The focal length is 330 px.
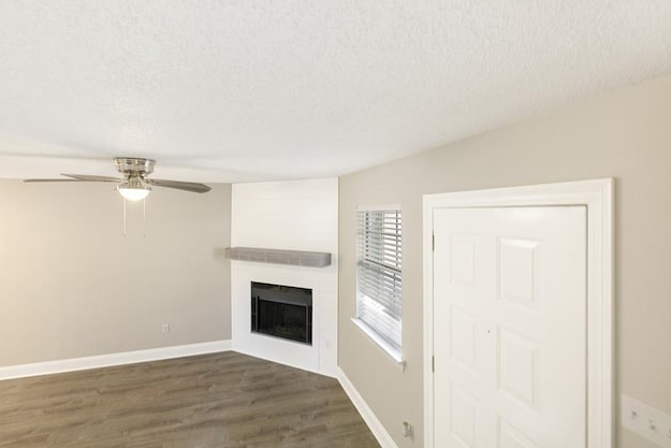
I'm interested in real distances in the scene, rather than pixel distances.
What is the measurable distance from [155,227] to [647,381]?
4.84 m

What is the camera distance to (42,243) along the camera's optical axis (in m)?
4.03

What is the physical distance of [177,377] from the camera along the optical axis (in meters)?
4.01

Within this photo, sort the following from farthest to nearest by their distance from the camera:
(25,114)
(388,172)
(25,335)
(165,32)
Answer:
1. (25,335)
2. (388,172)
3. (25,114)
4. (165,32)

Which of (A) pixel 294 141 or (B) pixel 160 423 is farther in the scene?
(B) pixel 160 423

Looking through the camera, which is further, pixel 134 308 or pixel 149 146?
pixel 134 308

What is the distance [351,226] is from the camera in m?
3.55

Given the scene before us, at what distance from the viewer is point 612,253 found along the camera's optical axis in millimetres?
1165

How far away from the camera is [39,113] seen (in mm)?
1350

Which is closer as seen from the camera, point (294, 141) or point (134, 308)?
point (294, 141)

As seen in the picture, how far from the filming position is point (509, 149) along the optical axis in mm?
1603

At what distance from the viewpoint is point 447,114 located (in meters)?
1.42

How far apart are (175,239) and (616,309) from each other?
464 centimetres

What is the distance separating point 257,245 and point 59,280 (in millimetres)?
2434

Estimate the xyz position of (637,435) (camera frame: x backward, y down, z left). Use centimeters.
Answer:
(-112, 71, -101)

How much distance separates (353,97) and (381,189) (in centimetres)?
175

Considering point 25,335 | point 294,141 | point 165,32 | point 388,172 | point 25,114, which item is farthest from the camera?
point 25,335

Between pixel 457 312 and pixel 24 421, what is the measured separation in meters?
4.12

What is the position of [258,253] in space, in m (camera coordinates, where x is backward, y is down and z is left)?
(-4.35, 0.38, 1.02)

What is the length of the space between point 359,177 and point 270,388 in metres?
2.56

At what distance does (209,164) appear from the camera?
110 inches

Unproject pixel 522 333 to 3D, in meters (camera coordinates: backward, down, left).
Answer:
(-1.54, 0.51, -0.87)

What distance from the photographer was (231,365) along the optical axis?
170 inches
